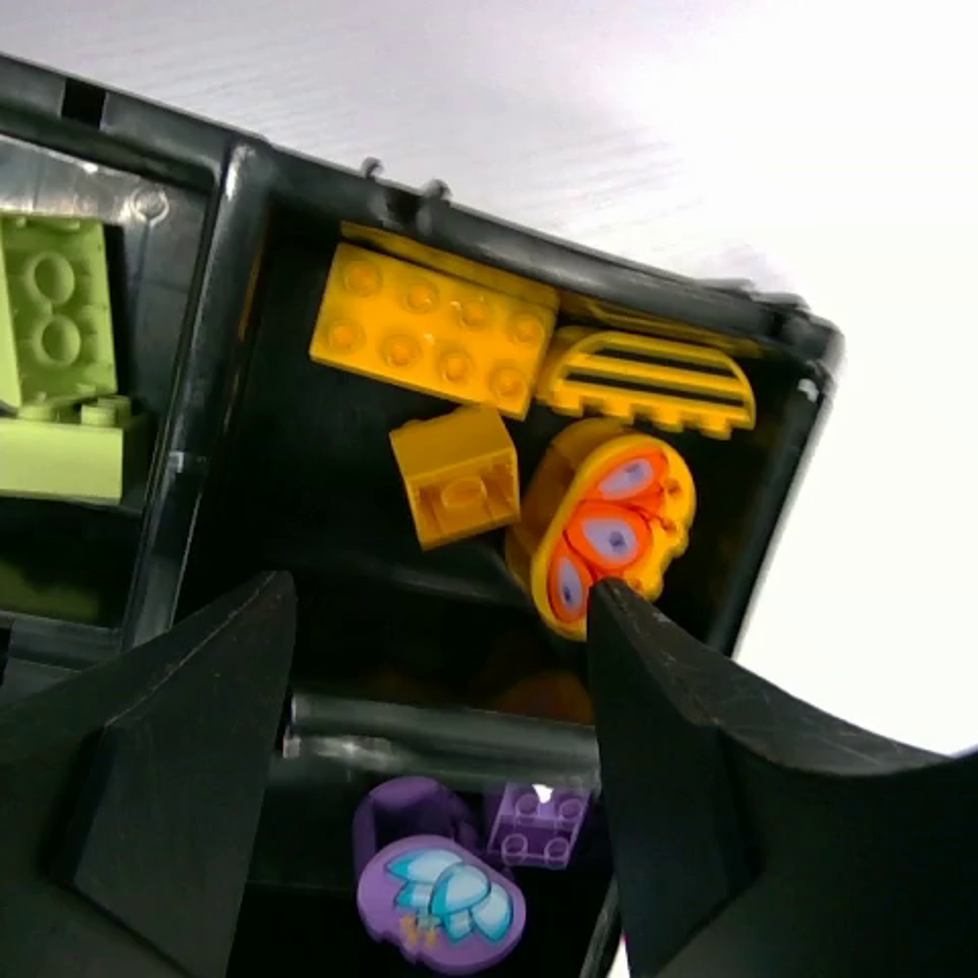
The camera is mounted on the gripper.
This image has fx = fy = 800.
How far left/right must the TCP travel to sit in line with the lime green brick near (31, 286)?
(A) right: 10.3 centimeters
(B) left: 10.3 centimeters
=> (B)
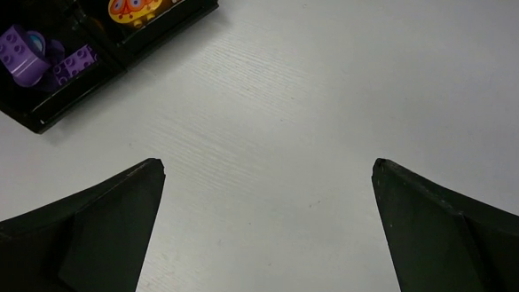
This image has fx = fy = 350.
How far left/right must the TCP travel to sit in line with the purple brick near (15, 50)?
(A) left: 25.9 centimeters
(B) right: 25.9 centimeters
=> (A)
